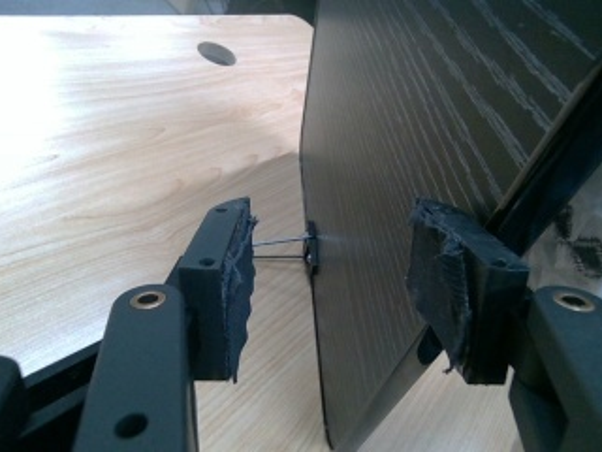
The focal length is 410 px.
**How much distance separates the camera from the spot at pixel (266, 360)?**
Around 27.4 cm.

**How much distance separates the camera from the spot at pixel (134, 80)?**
Around 40.4 cm.

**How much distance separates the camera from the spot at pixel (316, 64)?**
Around 35.1 cm.

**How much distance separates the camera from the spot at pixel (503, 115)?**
Around 7.6 cm.

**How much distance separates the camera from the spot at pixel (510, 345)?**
Around 7.2 cm.

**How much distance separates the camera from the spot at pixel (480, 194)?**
Around 8.3 cm.

